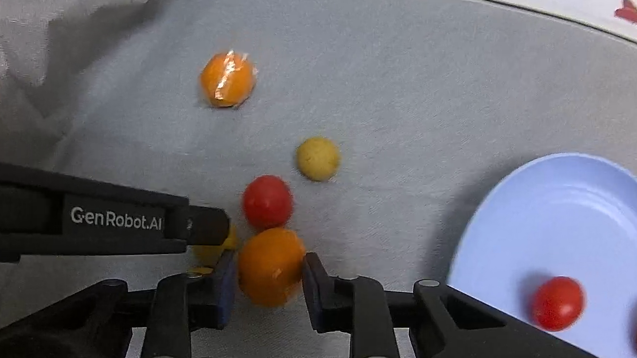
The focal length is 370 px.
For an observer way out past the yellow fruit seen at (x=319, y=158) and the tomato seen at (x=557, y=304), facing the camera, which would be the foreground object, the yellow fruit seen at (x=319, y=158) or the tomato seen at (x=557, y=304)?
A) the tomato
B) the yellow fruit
B)
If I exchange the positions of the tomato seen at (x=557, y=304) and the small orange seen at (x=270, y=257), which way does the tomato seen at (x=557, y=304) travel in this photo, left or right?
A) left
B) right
A)
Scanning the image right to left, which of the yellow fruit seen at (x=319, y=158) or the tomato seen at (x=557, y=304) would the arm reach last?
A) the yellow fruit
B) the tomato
A)
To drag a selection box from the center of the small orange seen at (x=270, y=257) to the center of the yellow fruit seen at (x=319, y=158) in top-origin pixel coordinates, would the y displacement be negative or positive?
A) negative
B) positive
A)
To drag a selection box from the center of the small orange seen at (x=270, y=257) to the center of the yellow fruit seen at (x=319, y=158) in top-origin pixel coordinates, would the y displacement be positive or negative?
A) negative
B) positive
A)
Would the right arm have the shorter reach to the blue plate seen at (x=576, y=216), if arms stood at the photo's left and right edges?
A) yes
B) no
A)
